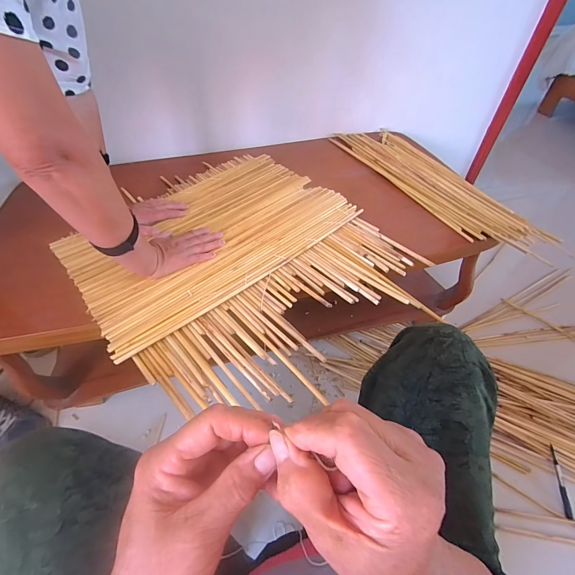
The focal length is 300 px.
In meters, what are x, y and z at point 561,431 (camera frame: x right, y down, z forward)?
(0.666, 0.349, 0.735)

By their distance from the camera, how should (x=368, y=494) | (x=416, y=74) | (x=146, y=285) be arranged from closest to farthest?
(x=368, y=494), (x=146, y=285), (x=416, y=74)

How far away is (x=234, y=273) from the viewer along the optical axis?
1.877 feet

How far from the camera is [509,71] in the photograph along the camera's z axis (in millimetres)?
972

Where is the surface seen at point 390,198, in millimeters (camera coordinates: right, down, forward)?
(257, -222, 757)

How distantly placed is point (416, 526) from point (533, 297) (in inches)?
49.78

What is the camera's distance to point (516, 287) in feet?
3.516

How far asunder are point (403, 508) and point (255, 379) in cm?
32.1

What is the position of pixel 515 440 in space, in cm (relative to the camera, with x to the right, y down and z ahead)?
(55.3, 37.0, 73.4)

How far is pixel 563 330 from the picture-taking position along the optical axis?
95.2 centimetres

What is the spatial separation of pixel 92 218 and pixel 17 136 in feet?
0.383

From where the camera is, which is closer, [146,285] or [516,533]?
[146,285]

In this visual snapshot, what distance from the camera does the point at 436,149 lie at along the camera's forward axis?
121.4cm

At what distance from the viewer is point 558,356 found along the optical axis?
39.04 inches

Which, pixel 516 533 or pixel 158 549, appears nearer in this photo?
pixel 158 549

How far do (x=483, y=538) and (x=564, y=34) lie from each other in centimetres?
276.0

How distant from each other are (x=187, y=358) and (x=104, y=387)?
418 millimetres

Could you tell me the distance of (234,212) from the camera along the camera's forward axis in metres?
0.711

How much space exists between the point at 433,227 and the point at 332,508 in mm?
659

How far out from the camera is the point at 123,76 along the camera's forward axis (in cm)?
71.4

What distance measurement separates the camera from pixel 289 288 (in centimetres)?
55.7

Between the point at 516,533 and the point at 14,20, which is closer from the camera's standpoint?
the point at 14,20

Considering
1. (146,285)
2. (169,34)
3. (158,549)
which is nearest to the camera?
(158,549)
